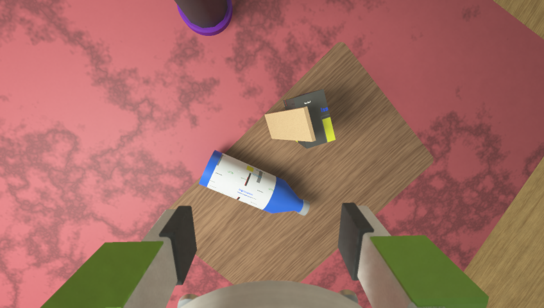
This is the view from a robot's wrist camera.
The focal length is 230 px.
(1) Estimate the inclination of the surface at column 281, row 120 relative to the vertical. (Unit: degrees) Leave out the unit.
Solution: 19
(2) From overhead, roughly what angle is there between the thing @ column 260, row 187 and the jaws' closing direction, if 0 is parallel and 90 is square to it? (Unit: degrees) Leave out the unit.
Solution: 26
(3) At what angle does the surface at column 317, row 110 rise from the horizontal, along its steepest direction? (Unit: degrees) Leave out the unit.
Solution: 0
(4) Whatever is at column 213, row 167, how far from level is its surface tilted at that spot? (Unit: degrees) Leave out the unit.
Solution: 22
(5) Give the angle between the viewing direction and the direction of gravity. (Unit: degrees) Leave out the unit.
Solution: 13
